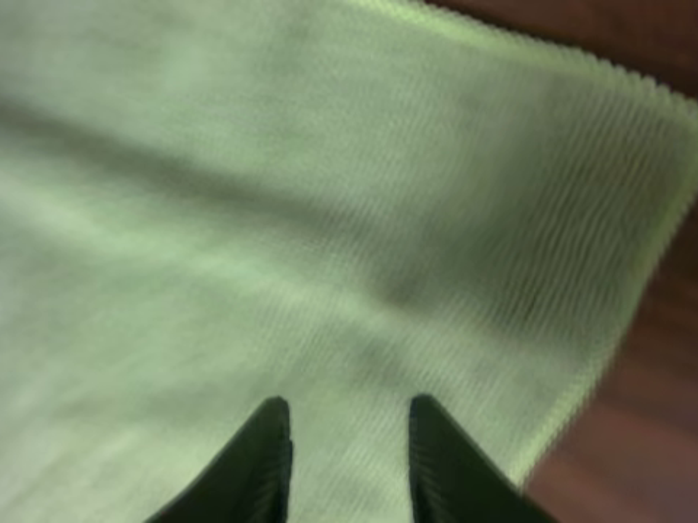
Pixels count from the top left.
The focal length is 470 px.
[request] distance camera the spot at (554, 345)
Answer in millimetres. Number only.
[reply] 131
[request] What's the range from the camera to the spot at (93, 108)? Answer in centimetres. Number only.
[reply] 14.1
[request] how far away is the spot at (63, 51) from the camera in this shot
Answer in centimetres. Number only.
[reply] 13.9
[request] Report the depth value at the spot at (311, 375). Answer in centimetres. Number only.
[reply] 14.5
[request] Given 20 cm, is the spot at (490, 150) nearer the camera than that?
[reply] yes
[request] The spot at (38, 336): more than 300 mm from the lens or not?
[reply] no
